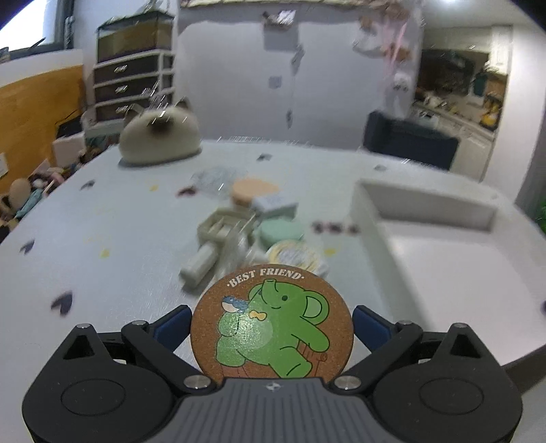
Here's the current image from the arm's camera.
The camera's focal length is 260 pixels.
**Question:** Of the two, the yellow-rimmed round tape near <295, 256> and the peach disc near <254, 189>, which one is farther back?
**Answer:** the peach disc

**Question:** Determine whether the small grey box near <274, 204> or the cat-shaped ornament near <160, 136> is closer to the camera.
**Answer:** the small grey box

**Question:** Pick the nearer of the pale cylinder near <200, 264> and the green round tin near <281, 230>.
**Answer:** the pale cylinder

**Question:** How much more depth does the white tray near <433, 211> have than the desk near <119, 238>? Round it.
**Answer:** about 7 centimeters

**Question:** Tell me how far into the scene pixel <54, 264> sits, measured from the camera. Round it.
**Answer:** about 22 centimeters

**Question:** Depth reading at pixel <474, 246>? Round it.
**Answer:** about 31 centimeters

**Question:** Compare pixel <143, 100> with pixel <485, 209>: which one is closer to the camera?
**Answer:** pixel <485, 209>

**Question:** Depth to pixel <409, 183>, please. Round it.
**Answer:** about 47 centimeters

